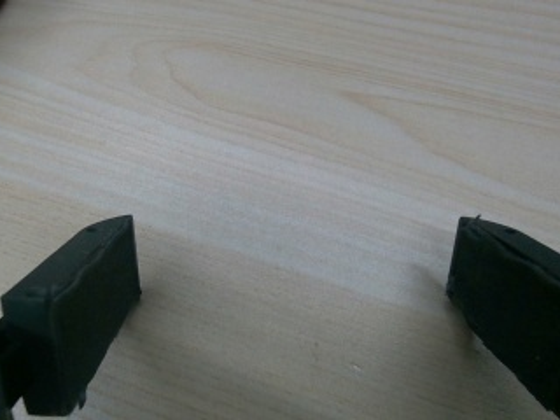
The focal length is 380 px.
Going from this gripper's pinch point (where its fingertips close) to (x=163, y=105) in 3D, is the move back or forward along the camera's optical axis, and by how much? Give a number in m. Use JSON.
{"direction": "forward", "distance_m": 0.023}

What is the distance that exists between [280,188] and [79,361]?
0.252 ft

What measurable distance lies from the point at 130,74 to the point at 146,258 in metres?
0.077

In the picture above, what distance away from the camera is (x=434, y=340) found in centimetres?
10.0

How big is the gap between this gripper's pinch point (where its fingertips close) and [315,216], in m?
0.011

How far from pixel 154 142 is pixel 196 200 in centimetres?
2.8

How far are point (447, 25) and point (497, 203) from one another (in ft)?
0.284

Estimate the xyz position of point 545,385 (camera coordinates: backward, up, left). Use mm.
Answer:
(-67, -30, -45)

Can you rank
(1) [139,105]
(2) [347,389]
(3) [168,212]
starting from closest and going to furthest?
1. (2) [347,389]
2. (3) [168,212]
3. (1) [139,105]

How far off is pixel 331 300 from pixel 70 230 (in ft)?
0.260

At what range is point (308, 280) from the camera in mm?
106

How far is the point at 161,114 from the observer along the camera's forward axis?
13.3cm

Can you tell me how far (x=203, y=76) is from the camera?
0.470ft

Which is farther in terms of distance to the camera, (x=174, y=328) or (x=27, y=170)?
(x=27, y=170)

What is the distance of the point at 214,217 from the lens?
4.50 inches

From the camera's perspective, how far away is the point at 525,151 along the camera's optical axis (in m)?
0.132

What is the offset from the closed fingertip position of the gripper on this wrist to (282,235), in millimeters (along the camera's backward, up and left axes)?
(0, 1, 2)

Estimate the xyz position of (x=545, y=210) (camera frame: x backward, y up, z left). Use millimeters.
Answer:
(-121, 0, -81)

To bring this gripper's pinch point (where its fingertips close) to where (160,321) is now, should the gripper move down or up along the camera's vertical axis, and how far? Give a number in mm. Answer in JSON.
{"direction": "down", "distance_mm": 21}

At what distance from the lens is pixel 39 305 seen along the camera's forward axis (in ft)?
0.166

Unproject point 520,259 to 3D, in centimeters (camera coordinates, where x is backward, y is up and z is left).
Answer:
(-7.3, -0.9, -4.5)

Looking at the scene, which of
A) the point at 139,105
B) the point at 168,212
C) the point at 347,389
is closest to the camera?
the point at 347,389

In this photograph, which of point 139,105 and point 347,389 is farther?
point 139,105

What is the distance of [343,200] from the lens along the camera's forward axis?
120mm

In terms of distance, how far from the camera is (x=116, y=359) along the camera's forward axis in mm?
94

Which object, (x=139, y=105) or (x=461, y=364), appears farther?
(x=139, y=105)

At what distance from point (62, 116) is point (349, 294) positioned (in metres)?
0.115
